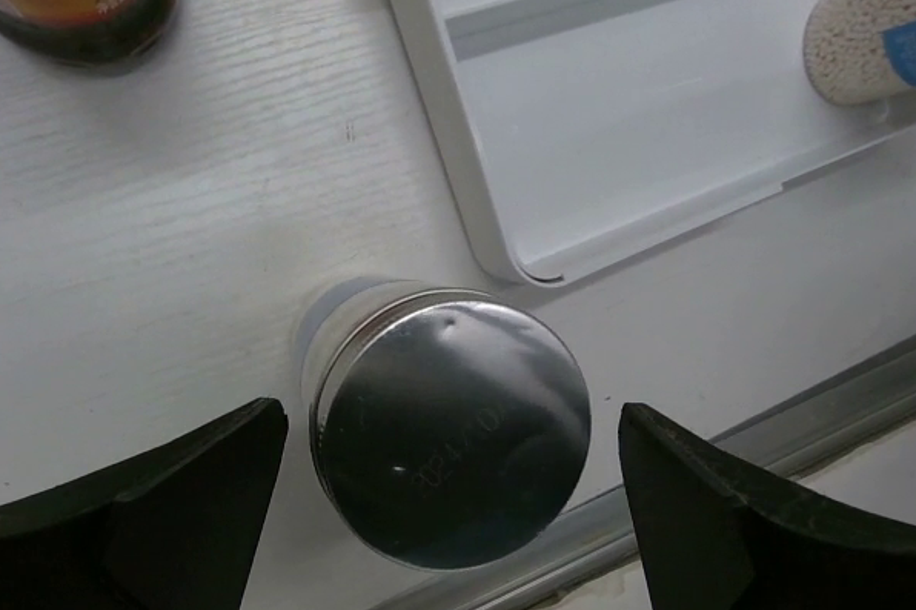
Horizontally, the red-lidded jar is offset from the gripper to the left.
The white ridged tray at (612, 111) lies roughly 195mm from the fingertips.
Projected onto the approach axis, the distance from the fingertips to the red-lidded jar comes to 105mm.
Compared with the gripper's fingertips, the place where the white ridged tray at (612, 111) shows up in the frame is higher.
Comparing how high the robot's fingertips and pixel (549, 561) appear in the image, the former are higher.
